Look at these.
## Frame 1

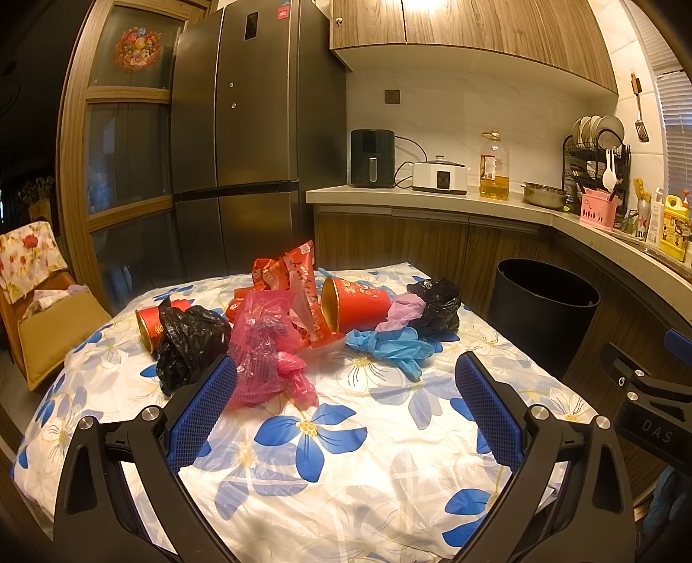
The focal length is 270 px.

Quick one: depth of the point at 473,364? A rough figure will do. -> About 0.09 m
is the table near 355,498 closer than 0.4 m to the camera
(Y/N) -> Y
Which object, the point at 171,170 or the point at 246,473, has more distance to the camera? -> The point at 171,170
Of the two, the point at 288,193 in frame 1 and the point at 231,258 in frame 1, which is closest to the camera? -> The point at 288,193 in frame 1
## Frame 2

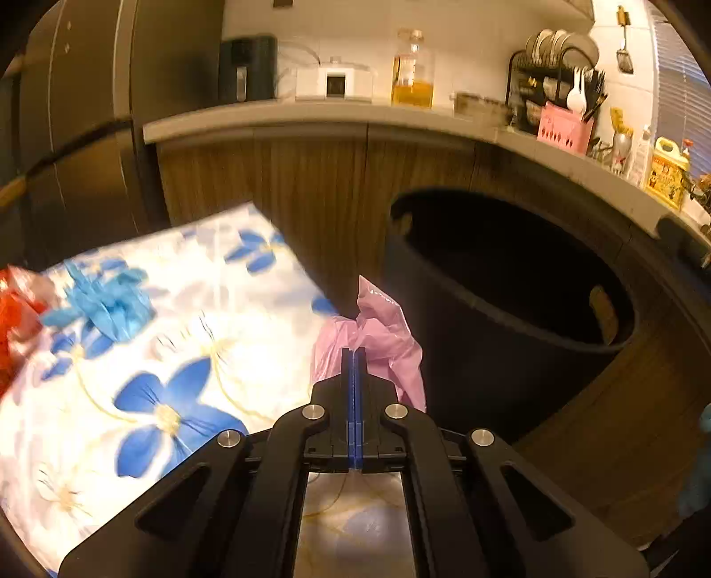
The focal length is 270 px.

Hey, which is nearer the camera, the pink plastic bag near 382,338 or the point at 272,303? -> The pink plastic bag near 382,338
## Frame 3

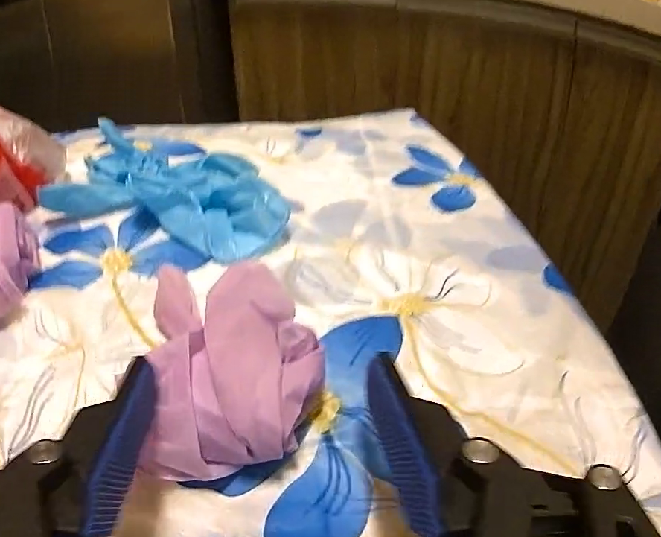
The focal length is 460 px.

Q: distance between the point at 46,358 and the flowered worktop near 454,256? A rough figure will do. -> About 0.20 m
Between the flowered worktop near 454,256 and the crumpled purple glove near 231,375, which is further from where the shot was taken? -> The flowered worktop
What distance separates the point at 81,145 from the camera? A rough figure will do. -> About 0.34 m
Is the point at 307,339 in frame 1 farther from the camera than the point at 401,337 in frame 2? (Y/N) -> Y
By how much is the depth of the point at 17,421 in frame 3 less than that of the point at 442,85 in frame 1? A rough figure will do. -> 0.99 m
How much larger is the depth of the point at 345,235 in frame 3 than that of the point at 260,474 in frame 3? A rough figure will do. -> About 0.12 m
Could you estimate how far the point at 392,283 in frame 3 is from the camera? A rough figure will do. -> About 0.21 m
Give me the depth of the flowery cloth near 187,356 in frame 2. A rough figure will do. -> About 0.16 m
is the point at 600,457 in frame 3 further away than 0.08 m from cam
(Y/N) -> Y
